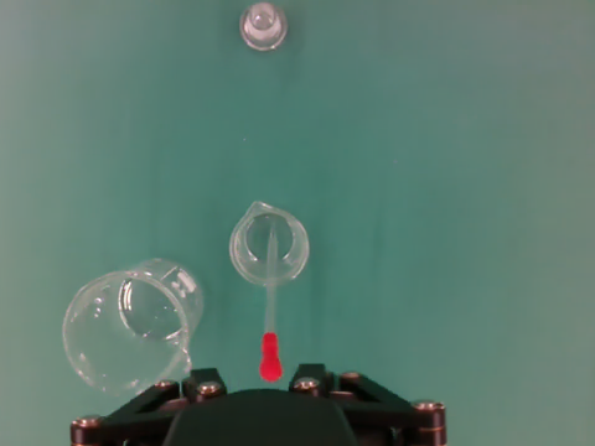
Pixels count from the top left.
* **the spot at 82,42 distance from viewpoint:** 0.47 metres
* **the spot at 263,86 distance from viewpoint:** 0.48 metres
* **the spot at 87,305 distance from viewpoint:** 0.49 metres
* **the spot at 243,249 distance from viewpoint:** 0.49 metres
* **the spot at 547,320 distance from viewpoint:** 0.50 metres
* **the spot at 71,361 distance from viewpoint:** 0.48 metres
